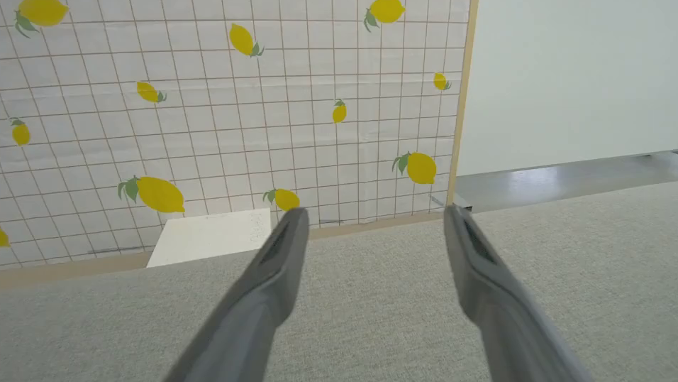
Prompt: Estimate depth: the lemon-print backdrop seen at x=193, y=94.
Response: 680 mm.

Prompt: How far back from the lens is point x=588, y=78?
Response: 1063 mm.

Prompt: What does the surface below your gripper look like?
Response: Grey, textured and fabric-like

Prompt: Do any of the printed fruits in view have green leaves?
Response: Yes, they do.

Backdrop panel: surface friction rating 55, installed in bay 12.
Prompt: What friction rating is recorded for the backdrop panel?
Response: 55

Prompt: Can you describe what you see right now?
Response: I see my two dark gripper fingers over a grey, textured surface, with a flat white piece near a light grid-patterned backdrop decorated with yellow lemons.

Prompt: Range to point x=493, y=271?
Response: 80 mm.

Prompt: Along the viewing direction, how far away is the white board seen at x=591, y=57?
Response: 1032 mm.

